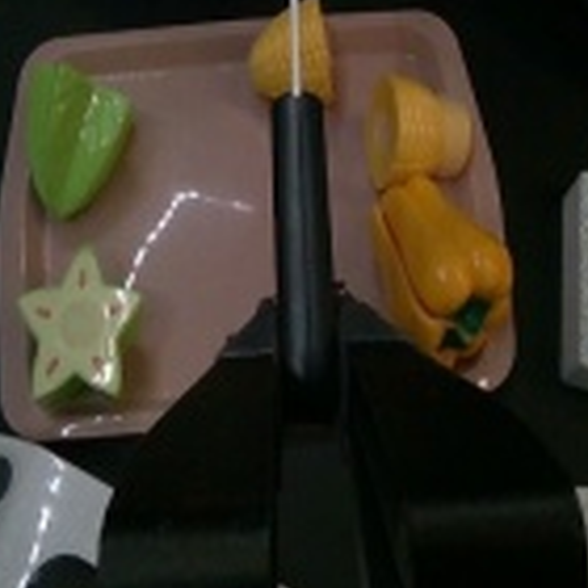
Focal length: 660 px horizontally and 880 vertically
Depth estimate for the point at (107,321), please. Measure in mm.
The z-distance from the camera to the point at (107,321) is 253 mm.
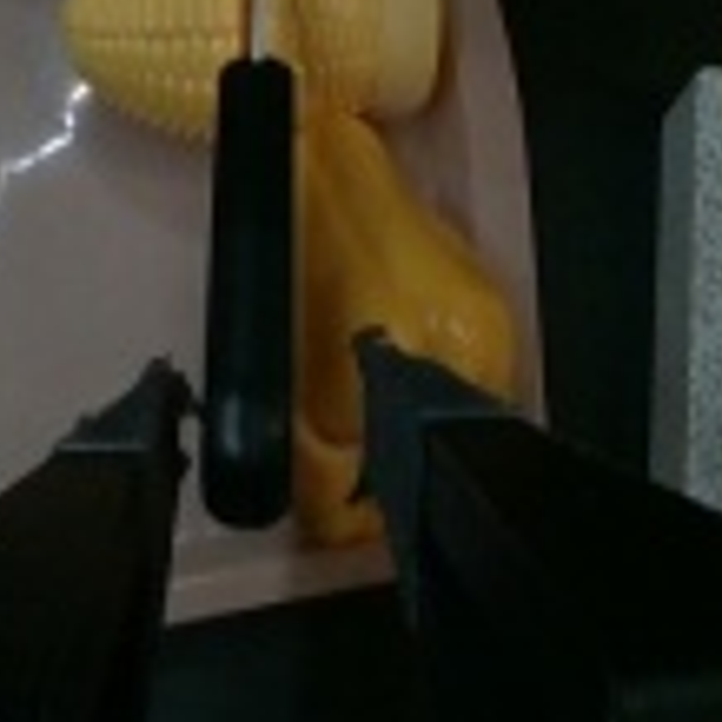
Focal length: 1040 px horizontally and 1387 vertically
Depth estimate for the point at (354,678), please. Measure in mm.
The z-distance from the camera to the point at (354,678) is 220 mm.
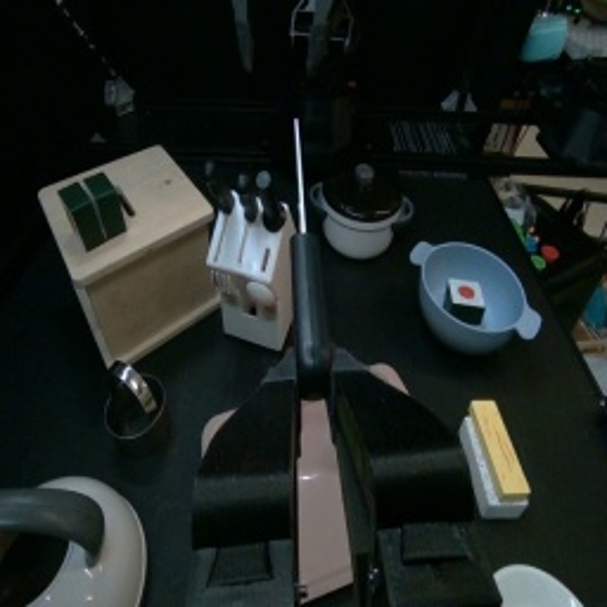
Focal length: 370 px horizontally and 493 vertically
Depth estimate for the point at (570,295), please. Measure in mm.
The z-distance from the camera to the point at (570,295) is 916 mm.
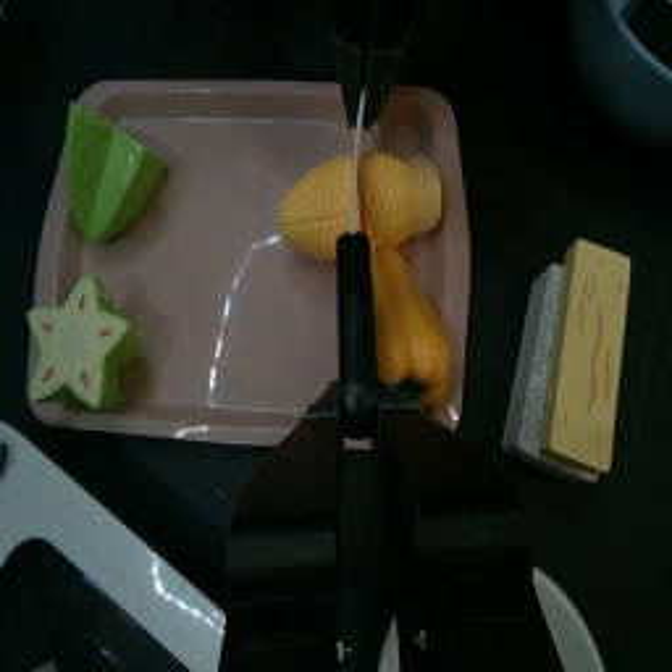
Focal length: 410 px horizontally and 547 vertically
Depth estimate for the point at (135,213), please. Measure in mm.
The z-distance from the camera to the point at (135,213) is 217 mm.
